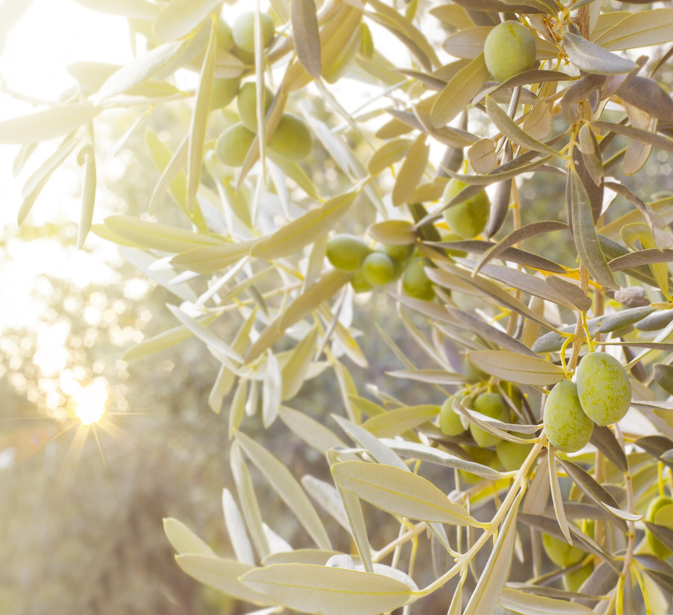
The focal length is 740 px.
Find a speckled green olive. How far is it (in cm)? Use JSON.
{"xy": [603, 388], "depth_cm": 23.5}
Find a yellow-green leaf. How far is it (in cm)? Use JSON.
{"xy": [399, 492], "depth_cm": 25.8}
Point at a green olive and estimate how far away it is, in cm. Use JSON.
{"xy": [566, 418], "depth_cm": 24.4}
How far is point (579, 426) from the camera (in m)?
0.24
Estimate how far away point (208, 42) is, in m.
0.31
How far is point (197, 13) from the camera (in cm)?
28.3
